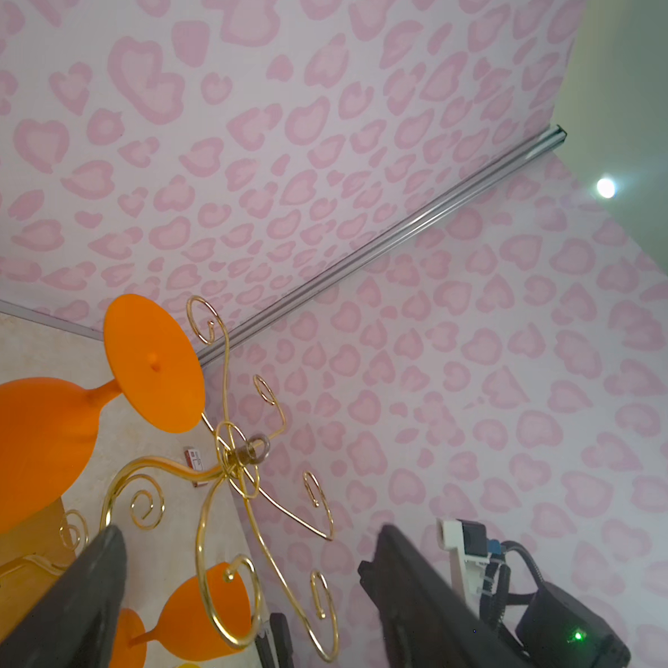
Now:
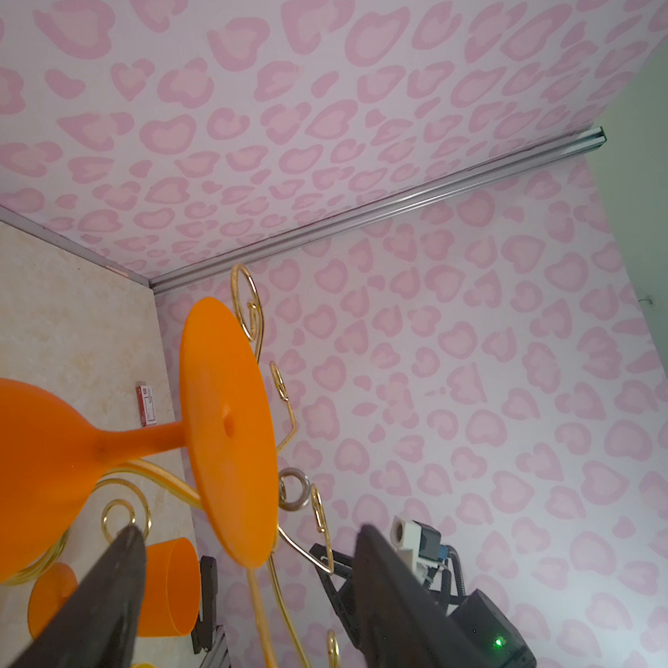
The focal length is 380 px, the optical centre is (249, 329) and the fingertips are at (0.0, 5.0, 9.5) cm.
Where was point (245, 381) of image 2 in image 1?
[172, 341]
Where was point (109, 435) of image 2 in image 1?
[92, 390]
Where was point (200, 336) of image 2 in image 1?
[121, 314]
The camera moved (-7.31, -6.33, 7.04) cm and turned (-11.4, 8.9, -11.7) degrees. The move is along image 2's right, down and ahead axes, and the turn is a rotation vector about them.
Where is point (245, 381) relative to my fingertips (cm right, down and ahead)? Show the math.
Match in image 1: (172, 341)
Lens distortion: small
Corrected for the turn = (172, 341) rotated by (11.4, -8.9, 11.7) degrees = (113, 241)
Disparity in y = 241 − 381 = -140 px
Pixels from centre = 241 − 329 = -88 px
Depth = (focal length × move down − pixels from centre × move ahead) / disparity = (380 × (-6.33) − (-88) × 7.04) / (-140) = (-2405.4 − (-619.52)) / (-140) = -1785.88 / (-140) = 12.8 cm
Right of the camera ≈ -0.1 cm
Down from the camera ≈ 1.6 cm
Offset = (right, down, depth) − fingertips = (-0.1, 1.6, 12.8) − (0.0, 5.0, 9.5) = (-0.1, -3.4, 3.3) cm
Between the fingers? no
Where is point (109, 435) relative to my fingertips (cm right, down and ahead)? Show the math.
Match in image 1: (92, 390)
Lens distortion: small
Corrected for the turn = (92, 390) rotated by (11.4, -8.9, 11.7) degrees = (16, 274)
Disparity in y = 274 − 435 = -161 px
Pixels from centre = 274 − 329 = -55 px
Depth = (focal length × move down − pixels from centre × move ahead) / disparity = (380 × (-6.33) − (-55) × 7.04) / (-161) = (-2405.4 − (-387.2)) / (-161) = -2018.2 / (-161) = 12.5 cm
Right of the camera ≈ -4.6 cm
Down from the camera ≈ 3.3 cm
Offset = (right, down, depth) − fingertips = (-4.6, 3.3, 12.5) − (0.0, 5.0, 9.5) = (-4.6, -1.7, 3.0) cm
Between the fingers? no
